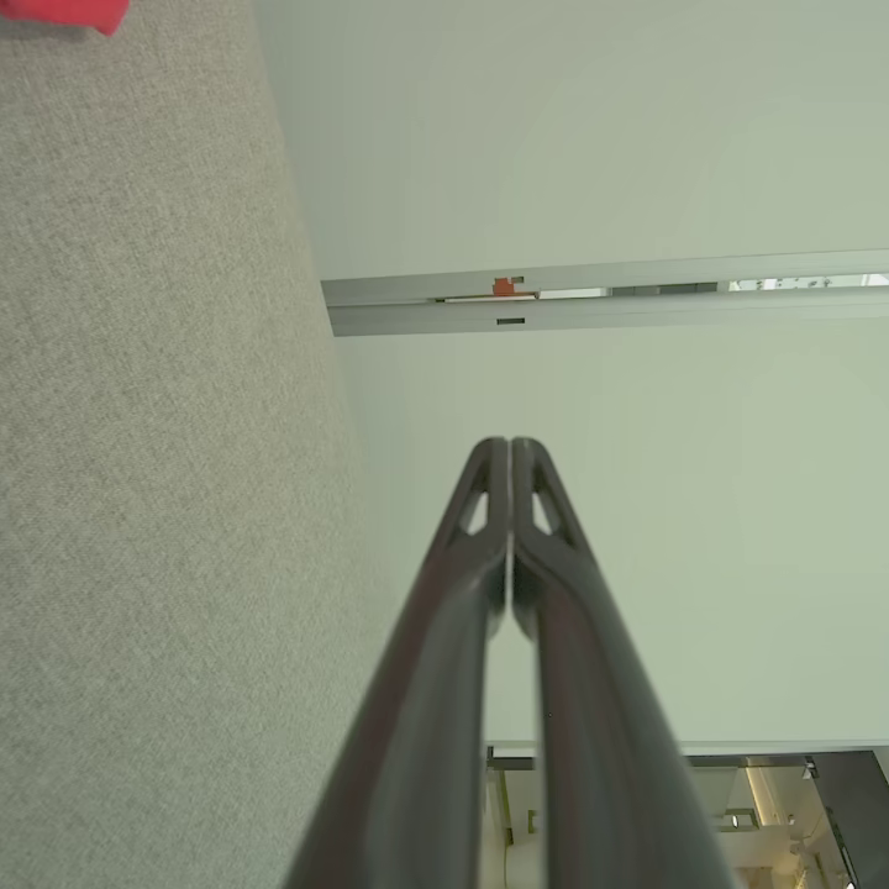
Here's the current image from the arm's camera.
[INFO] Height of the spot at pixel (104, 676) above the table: 0 millimetres.
